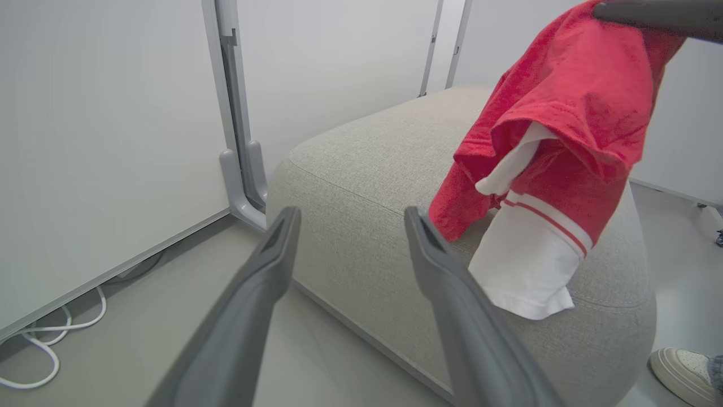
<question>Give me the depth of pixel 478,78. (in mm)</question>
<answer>About 1270 millimetres.</answer>
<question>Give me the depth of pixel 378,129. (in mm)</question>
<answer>About 515 millimetres.</answer>
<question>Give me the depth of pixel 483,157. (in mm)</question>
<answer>About 220 millimetres.</answer>
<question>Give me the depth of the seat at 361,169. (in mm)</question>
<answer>About 402 millimetres.</answer>
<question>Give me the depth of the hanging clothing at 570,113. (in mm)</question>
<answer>About 150 millimetres.</answer>
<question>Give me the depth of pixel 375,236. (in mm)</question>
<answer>About 353 millimetres.</answer>
